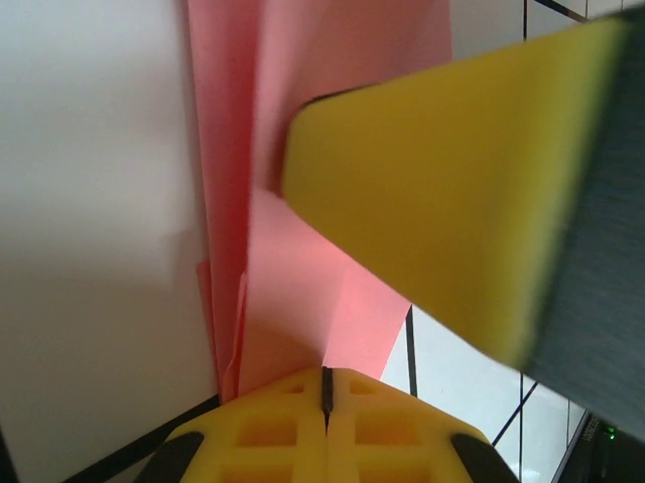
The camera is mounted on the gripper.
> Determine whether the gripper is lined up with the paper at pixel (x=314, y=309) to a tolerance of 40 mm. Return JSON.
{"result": true}
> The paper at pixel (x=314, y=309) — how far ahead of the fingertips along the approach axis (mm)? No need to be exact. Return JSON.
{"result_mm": 5}
